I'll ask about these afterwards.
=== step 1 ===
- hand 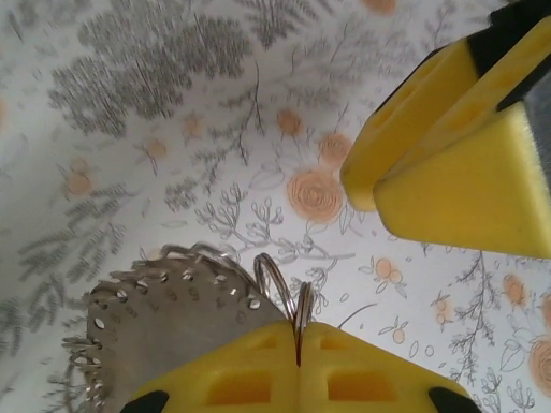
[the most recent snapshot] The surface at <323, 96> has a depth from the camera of 31cm.
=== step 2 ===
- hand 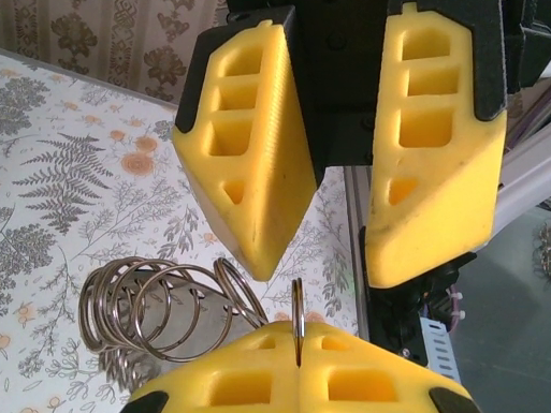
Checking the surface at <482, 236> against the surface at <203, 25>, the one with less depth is the surface at <482, 236>.
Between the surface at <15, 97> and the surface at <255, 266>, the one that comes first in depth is the surface at <255, 266>.
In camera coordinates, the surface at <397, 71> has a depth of 9cm.
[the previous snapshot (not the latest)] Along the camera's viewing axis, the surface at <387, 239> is 28cm out.
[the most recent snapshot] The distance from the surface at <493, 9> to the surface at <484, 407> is 53cm.
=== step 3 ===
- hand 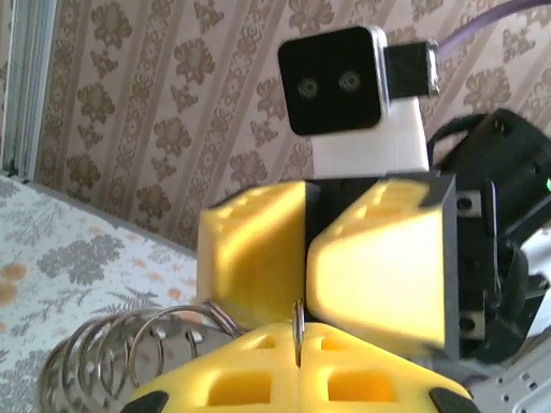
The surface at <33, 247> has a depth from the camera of 61cm.
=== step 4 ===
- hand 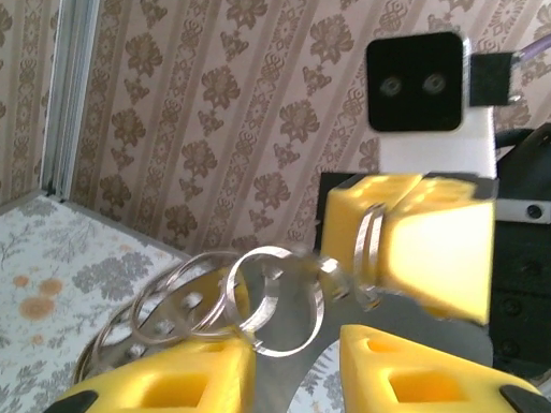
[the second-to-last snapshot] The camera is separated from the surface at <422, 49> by 16cm.
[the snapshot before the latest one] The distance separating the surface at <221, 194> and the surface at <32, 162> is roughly 36cm.
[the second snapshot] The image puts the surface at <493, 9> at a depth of 9cm.
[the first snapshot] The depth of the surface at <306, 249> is 26cm.
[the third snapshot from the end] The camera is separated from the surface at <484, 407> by 49cm.
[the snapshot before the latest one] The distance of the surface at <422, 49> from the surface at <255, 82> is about 52cm.
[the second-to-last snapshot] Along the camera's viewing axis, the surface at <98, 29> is 66cm out.
